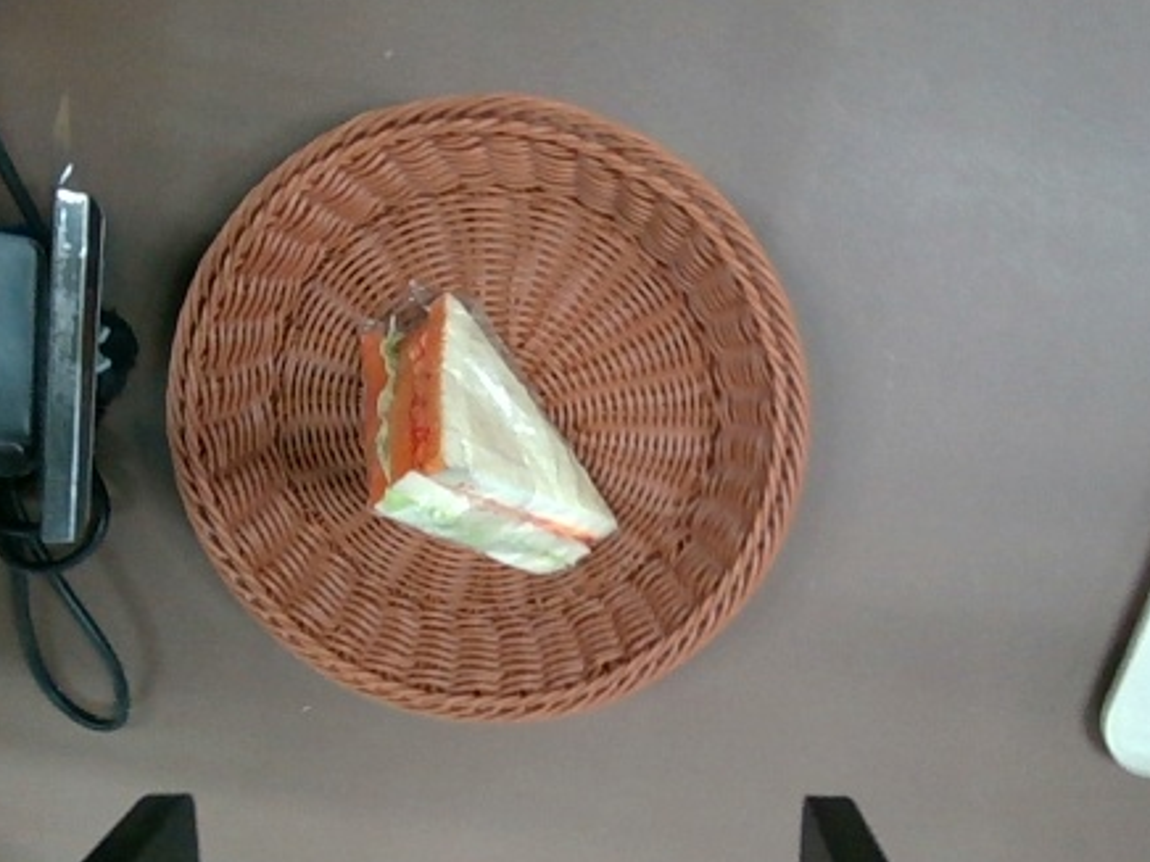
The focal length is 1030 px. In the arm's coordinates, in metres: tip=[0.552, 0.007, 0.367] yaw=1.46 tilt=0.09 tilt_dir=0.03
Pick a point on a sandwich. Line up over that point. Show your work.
Sandwich: pixel (481, 449)
Spot straight below the gripper: (545, 427)
Offset right in the image ~ -0.024 m
Offset up in the image ~ 0.001 m
Image right, in the arm's axes = (cos(yaw), sin(yaw)) = (cos(1.46), sin(1.46)) = (0.111, 0.994)
Image up, in the arm's axes = (-sin(yaw), cos(yaw)) = (-0.994, 0.111)
Move = offset right * image right + offset up * image up = -0.024 * (0.111, 0.994) + 0.001 * (-0.994, 0.111) = (-0.004, -0.024) m
Target = tip + move = (0.552, 0.007) + (-0.004, -0.024) = (0.548, -0.017) m
Distance to move = sqrt((-0.004)**2 + (-0.024)**2) = 0.024 m
Lined up before moving (within 0.02 m)? 0.024 >= 0.02, so no
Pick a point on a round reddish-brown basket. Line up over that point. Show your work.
Round reddish-brown basket: pixel (687, 312)
Spot straight below the gripper: (545, 427)
Offset right in the image ~ 0.069 m
Offset up in the image ~ 0.047 m
Image right, in the arm's axes = (cos(yaw), sin(yaw)) = (cos(1.46), sin(1.46)) = (0.111, 0.994)
Image up, in the arm's axes = (-sin(yaw), cos(yaw)) = (-0.994, 0.111)
Move = offset right * image right + offset up * image up = 0.069 * (0.111, 0.994) + 0.047 * (-0.994, 0.111) = (-0.039, 0.074) m
Target = tip + move = (0.552, 0.007) + (-0.039, 0.074) = (0.513, 0.081) m
Distance to move = sqrt((-0.039)**2 + 0.074**2) = 0.084 m
Lined up before moving (within 0.02 m)? 0.084 >= 0.02, so no
